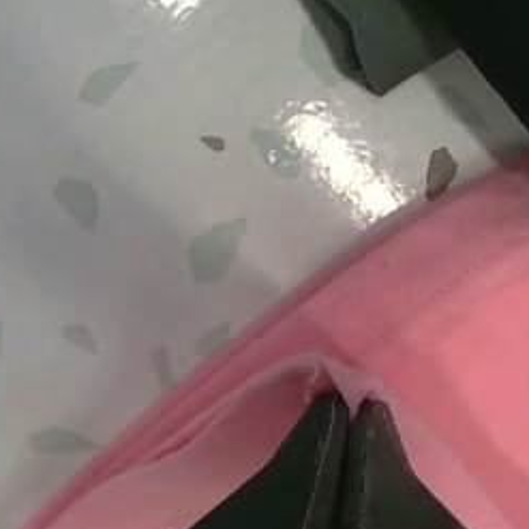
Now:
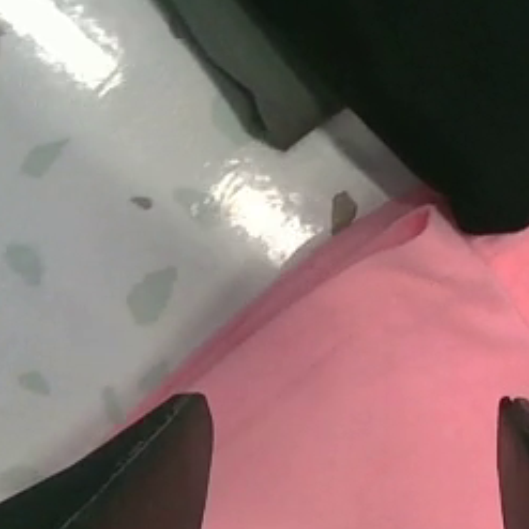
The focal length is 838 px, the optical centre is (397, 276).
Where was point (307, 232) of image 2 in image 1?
[397, 191]
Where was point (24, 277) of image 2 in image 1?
[76, 218]
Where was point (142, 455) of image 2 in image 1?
on the gripper
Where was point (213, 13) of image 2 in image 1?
out of view
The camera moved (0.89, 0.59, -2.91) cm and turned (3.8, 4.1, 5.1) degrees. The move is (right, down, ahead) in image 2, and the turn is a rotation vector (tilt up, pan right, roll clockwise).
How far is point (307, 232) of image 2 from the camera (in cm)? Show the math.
Match in image 1: (397, 191)
Lens distortion: small
Corrected for the turn = (397, 191) rotated by (-3.8, -4.1, -5.1) degrees = (332, 250)
Parallax in x = 332 - 307 = 25 px
Pixels from centre = 332 - 397 = -65 px
Depth = (focal length * move right - pixels from centre * move ahead) / parallax = (838 * 0.89 - (-65) * (-2.91)) / 25 = (745.82 - 189.15) / 25 = 556.67 / 25 = 22.3 cm
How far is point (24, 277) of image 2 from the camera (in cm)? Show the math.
Match in image 1: (76, 218)
Lens distortion: small
Corrected for the turn = (76, 218) rotated by (-3.8, -4.1, -5.1) degrees = (4, 305)
Parallax in y = 305 - 277 = 28 px
Pixels from centre = 305 - 276 = 29 px
Depth = (focal length * move down - pixels from centre * move ahead) / parallax = (838 * 0.59 - 29 * (-2.91)) / 28 = (494.42 - (-84.39)) / 28 = 578.81 / 28 = 20.7 cm
